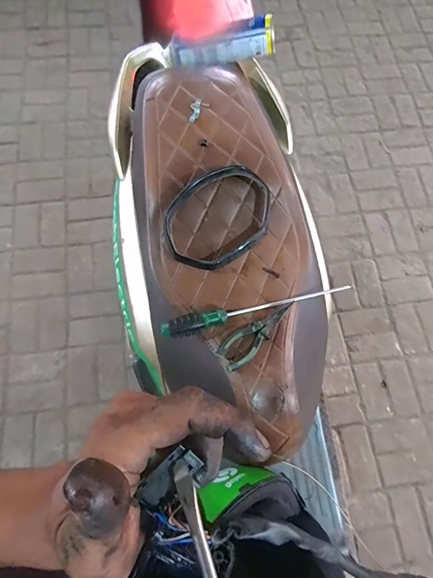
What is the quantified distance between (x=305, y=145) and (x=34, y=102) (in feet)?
4.43

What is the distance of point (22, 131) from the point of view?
165.2 centimetres

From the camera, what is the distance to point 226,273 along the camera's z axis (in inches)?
23.45

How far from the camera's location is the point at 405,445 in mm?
1233

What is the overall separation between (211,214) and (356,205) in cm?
118.0

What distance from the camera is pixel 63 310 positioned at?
1364 millimetres

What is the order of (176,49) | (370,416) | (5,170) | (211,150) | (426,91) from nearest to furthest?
1. (211,150)
2. (176,49)
3. (370,416)
4. (5,170)
5. (426,91)

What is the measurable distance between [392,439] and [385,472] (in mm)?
112

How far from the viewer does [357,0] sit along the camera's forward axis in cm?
199.0

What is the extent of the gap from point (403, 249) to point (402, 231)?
0.08m

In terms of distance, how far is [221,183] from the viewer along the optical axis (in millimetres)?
600

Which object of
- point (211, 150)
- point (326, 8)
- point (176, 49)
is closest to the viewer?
point (211, 150)

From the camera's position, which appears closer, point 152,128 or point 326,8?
point 152,128

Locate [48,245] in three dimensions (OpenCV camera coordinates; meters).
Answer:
(-0.706, -0.183, 1.443)

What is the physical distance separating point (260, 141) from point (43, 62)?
1.82 meters

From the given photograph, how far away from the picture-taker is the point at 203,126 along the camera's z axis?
0.62m

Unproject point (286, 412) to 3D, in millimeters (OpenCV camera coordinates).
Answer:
(112, 196, 547)

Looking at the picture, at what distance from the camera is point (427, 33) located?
1910 mm

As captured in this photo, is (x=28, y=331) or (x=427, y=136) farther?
(x=427, y=136)

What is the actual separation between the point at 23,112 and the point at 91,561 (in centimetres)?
204.3

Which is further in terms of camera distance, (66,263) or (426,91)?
(426,91)

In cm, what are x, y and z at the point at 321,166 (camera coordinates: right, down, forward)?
(50.6, -59.0, 165.3)

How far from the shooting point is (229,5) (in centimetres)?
92.6
